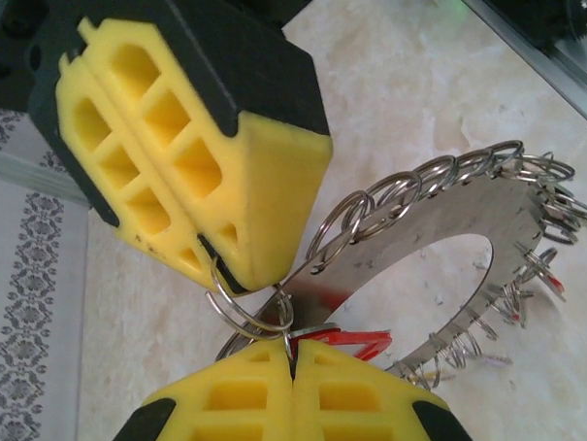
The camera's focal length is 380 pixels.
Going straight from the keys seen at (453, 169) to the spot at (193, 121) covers 7 centimetres.
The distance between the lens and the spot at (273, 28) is 9 centimetres.
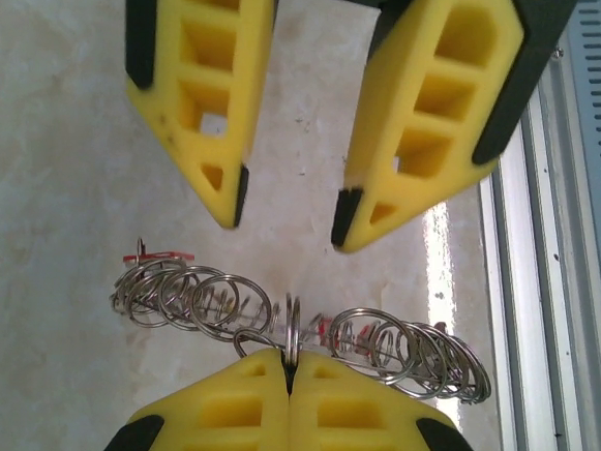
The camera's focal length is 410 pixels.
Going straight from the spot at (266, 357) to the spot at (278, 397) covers 2 centimetres.
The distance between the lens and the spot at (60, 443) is 30 centimetres.
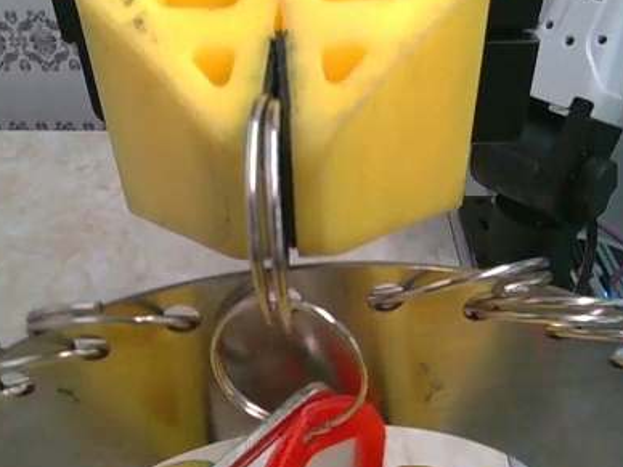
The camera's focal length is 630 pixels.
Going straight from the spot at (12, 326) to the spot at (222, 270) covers 16 centimetres.
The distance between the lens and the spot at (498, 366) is 10 centimetres.
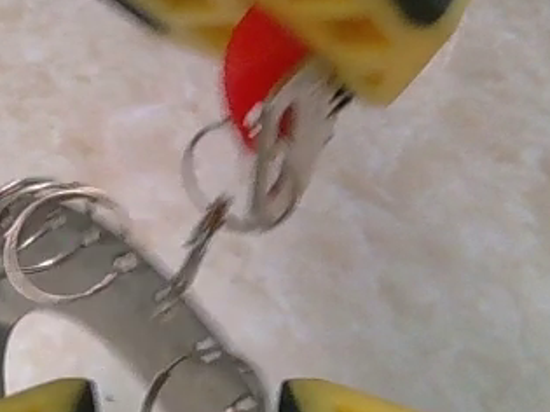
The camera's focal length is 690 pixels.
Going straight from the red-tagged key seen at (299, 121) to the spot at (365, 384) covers 26 centimetres.
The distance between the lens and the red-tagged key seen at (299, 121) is 10 centimetres.
